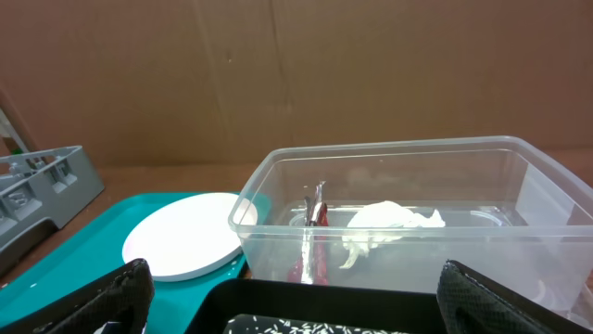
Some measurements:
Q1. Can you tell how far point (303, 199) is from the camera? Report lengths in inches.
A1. 17.8 in

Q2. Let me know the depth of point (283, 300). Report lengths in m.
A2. 0.288 m

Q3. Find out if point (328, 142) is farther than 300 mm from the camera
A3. yes

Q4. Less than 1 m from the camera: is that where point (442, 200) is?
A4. yes

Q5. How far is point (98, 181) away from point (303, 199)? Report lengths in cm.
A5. 41.4 cm

